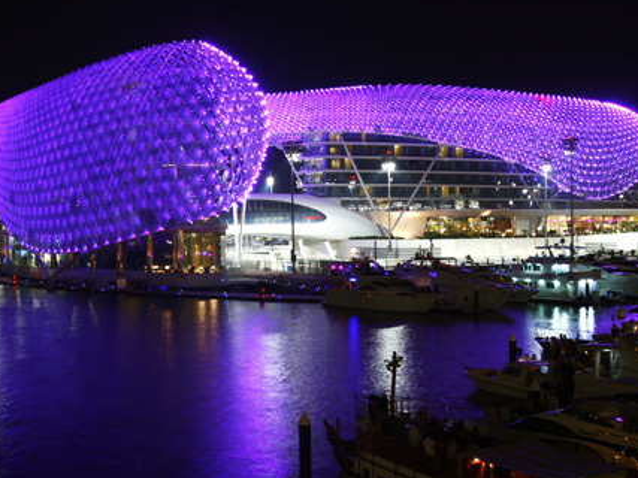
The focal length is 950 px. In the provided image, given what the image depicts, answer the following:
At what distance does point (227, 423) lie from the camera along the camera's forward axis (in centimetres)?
2429

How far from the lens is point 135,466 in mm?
20399

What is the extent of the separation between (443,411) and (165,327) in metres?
23.9

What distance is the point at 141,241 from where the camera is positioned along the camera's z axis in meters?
71.9

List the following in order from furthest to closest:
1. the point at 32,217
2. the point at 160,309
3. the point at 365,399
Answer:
the point at 32,217 > the point at 160,309 > the point at 365,399

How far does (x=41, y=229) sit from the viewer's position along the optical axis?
78.9 metres

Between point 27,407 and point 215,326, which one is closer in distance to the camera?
point 27,407

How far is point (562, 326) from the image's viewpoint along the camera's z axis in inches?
1734

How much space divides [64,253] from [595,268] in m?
41.2

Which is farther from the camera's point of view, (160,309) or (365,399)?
(160,309)

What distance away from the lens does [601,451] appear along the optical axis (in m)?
15.6

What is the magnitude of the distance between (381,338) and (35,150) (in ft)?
162

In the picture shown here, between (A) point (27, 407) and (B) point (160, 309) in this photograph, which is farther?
(B) point (160, 309)

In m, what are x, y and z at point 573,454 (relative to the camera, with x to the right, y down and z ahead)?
(3.93, 3.34, 14.46)

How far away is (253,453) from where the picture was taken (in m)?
21.2

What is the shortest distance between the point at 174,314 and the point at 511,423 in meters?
36.3

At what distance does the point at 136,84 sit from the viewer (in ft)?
229

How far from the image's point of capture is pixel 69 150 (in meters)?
74.8

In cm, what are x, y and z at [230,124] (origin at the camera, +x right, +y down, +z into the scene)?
(-630, -819, 6851)

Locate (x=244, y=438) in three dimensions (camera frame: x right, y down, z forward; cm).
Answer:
(-178, 475, 2260)

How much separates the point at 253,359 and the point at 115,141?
3891 centimetres

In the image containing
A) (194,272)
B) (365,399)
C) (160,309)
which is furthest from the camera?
(194,272)

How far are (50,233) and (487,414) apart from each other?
63.7 metres
